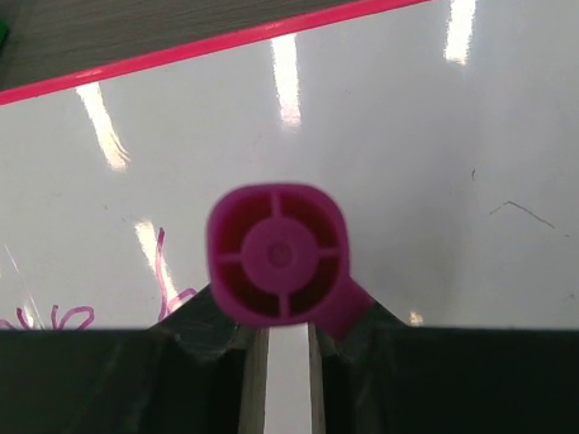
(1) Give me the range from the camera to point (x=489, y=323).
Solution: The camera sees point (x=489, y=323) at a depth of 19.0 centimeters.
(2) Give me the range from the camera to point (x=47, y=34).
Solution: The camera sees point (x=47, y=34) at a depth of 55.9 centimeters.
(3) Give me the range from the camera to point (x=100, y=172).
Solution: The camera sees point (x=100, y=172) at a depth of 21.6 centimeters.
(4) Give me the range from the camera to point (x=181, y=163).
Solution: The camera sees point (x=181, y=163) at a depth of 20.6 centimeters.
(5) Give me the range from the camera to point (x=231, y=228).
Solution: The camera sees point (x=231, y=228) at a depth of 6.7 centimeters.
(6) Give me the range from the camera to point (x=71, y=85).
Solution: The camera sees point (x=71, y=85) at a depth of 21.0 centimeters.
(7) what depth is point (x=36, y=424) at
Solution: The camera's distance to point (x=36, y=424) comes out to 3.1 centimeters.
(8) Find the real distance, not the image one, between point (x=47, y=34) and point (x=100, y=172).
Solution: The distance separating point (x=47, y=34) and point (x=100, y=172) is roughly 43.7 centimeters.
